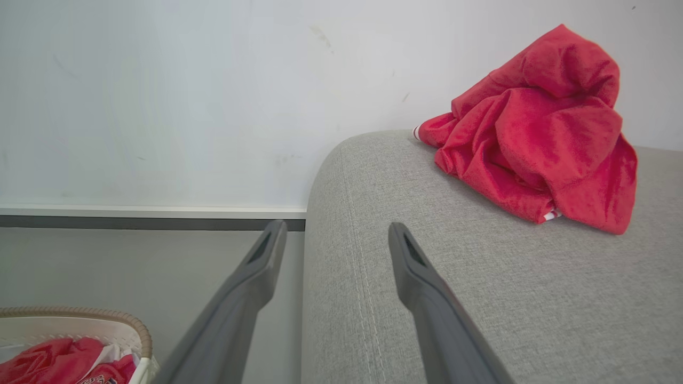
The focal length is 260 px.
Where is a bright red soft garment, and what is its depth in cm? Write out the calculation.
Position in the image: (527, 139)
Edge pixels: (494, 70), (613, 232)
Span in the image = √((613 - 494)² + (232 - 70)²) = 201 px
Actual span ≈ 16.6 cm
Depth = focal length · actual span / span in the image = 260 · 16.6 / 201 = 21.5 cm
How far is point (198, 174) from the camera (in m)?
0.546
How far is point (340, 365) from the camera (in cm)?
16.6
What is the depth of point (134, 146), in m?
0.495
